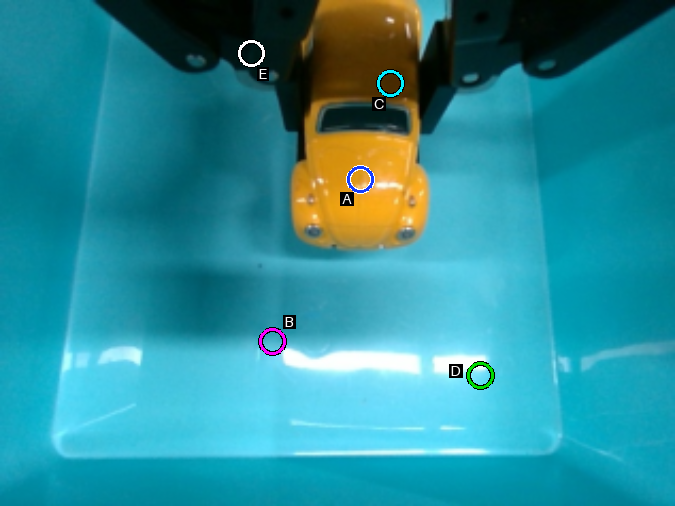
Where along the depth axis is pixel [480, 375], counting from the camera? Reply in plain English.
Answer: Its depth is about 18 centimeters.
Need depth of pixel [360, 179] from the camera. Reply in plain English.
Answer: I'd estimate 14 centimeters.
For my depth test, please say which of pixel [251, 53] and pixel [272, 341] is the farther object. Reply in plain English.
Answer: Farther: pixel [272, 341]
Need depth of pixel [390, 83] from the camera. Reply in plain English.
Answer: Somewhere near 13 centimeters.
